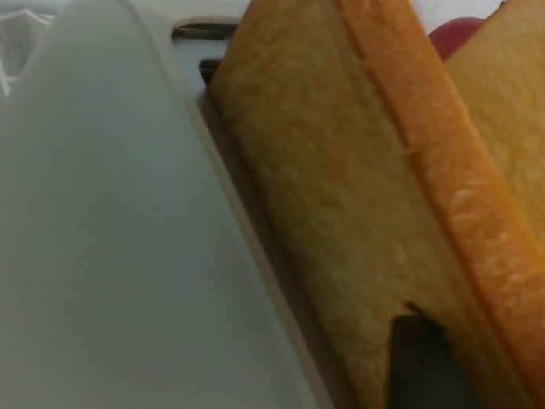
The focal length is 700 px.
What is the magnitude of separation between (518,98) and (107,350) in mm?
121

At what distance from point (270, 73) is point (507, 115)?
0.08 m

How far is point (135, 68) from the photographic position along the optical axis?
157mm

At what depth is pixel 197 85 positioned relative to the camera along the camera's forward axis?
0.522 ft

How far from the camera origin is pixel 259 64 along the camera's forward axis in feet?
0.46

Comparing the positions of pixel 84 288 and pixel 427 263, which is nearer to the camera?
pixel 427 263

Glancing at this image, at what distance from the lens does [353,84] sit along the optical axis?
0.388 feet

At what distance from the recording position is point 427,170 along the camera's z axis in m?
0.11

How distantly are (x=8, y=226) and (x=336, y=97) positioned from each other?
0.13m

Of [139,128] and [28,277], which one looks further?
[28,277]

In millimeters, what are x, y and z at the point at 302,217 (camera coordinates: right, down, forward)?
(6, 3, 138)

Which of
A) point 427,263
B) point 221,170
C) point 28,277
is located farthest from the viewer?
point 28,277

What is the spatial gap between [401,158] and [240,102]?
0.05 meters

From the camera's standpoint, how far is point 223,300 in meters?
0.14

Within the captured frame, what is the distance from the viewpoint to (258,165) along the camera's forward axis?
5.81 inches

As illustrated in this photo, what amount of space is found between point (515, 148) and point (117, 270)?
10.5 centimetres

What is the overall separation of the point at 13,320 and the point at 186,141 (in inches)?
3.83

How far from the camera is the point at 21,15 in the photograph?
15.88 inches

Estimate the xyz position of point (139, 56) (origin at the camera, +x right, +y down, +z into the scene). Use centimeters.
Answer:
(-3.0, -3.3, 15.7)

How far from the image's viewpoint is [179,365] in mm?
145

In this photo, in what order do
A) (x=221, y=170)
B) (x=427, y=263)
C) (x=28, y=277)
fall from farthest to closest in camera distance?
(x=28, y=277), (x=221, y=170), (x=427, y=263)

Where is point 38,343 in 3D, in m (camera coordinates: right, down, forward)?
(-0.065, 0.038, 0.194)
